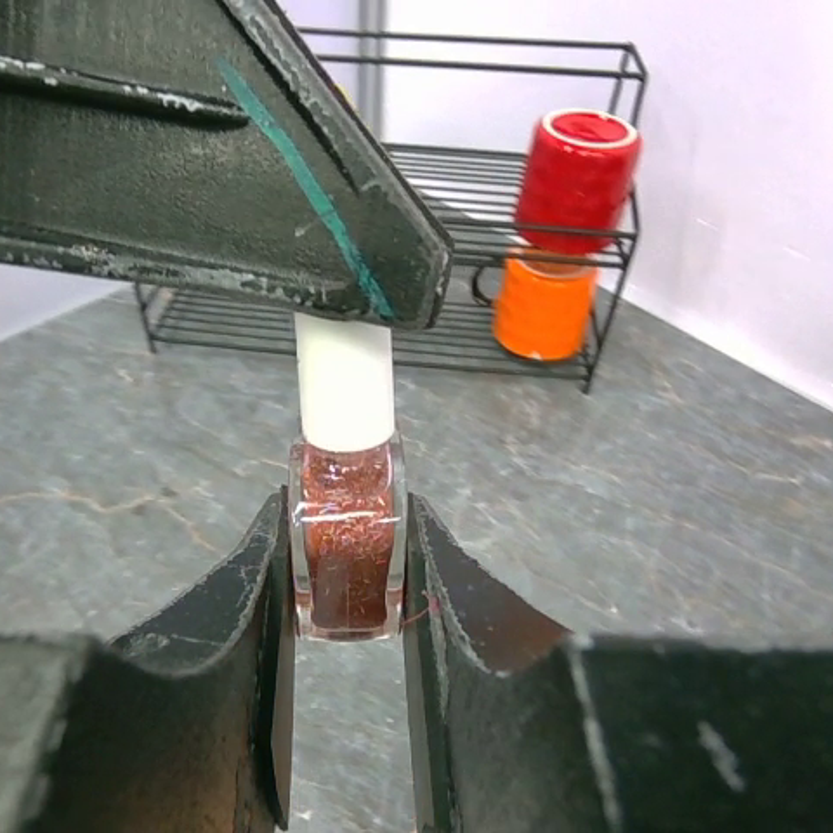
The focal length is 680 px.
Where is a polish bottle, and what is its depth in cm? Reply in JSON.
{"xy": [349, 495], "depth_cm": 11.3}
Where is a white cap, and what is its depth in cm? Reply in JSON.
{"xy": [344, 356], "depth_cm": 10.8}
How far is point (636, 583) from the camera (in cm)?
49.6
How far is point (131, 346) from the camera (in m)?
0.67
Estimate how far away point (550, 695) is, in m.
0.04
